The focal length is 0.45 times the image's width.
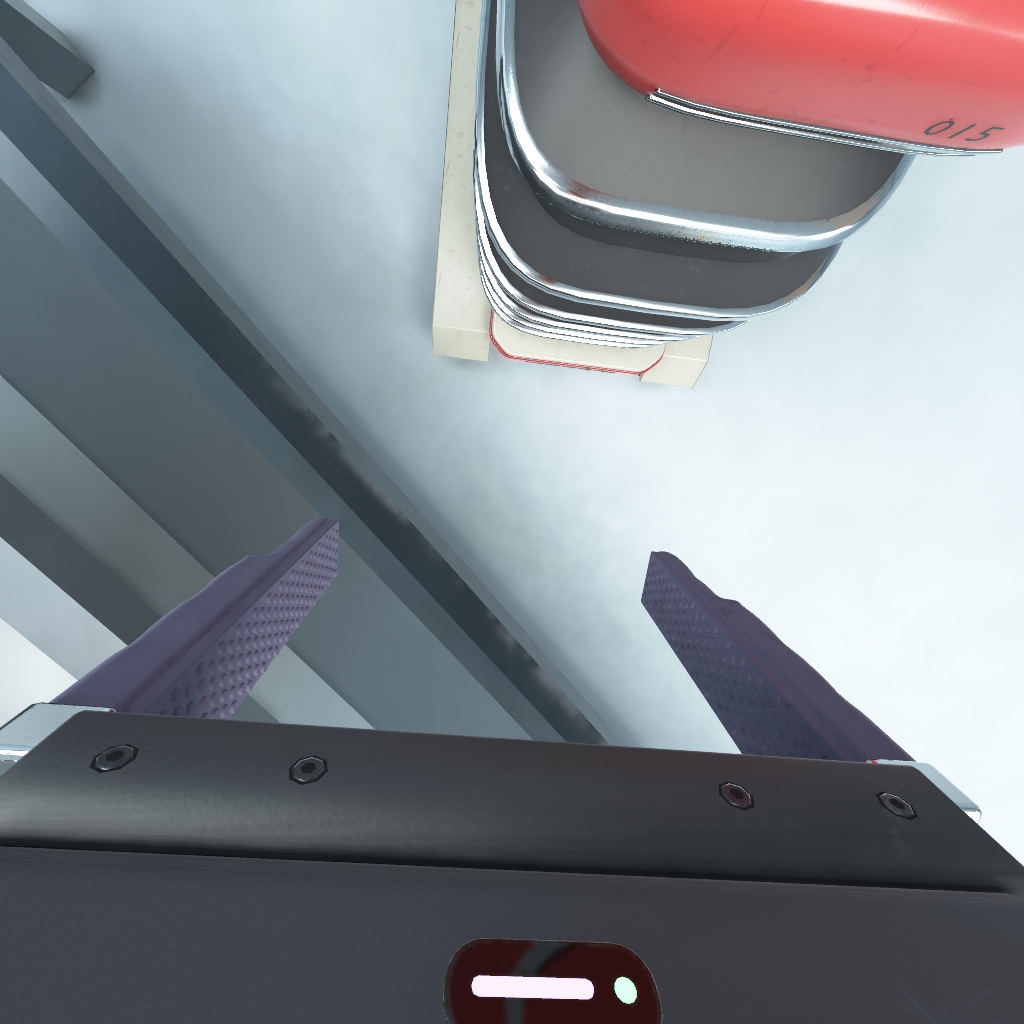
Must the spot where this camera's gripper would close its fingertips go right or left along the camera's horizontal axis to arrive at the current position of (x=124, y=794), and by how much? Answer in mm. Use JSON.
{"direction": "left", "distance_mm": 39}

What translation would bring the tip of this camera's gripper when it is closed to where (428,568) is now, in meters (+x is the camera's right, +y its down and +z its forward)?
(-0.133, 0.074, 0.619)

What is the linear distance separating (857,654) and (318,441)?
137.0 centimetres

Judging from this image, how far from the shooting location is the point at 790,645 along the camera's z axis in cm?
124.7

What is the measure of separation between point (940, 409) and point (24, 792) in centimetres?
148.0

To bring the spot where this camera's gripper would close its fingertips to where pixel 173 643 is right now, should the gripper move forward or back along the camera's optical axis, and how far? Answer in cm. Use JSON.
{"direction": "back", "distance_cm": 10.2}

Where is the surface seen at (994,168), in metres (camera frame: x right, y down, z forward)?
(0.956, -0.681, 0.978)

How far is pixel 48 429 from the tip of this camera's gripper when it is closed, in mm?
272

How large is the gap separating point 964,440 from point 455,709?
131.2 centimetres

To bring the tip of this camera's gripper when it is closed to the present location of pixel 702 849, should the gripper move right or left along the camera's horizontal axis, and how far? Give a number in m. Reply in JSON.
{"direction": "right", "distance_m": 0.030}

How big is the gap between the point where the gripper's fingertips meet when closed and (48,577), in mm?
189

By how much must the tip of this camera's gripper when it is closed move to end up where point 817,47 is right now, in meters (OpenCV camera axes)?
(0.146, -0.232, 0.017)

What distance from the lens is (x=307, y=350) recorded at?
1.007 metres

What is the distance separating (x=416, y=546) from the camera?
0.815 m

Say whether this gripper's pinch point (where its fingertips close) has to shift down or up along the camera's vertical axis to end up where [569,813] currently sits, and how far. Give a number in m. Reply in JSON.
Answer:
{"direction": "down", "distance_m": 0.017}

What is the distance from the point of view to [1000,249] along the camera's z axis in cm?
101.9

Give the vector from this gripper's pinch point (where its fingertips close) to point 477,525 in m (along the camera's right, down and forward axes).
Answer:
(-0.072, 0.010, 0.916)

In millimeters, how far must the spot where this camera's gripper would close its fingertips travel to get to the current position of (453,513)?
915

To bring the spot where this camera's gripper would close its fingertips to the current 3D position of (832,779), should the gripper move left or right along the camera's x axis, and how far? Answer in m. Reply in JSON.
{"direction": "right", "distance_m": 0.055}

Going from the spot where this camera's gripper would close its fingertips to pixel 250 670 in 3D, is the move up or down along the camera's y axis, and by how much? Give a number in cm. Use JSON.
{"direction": "down", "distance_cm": 2.0}
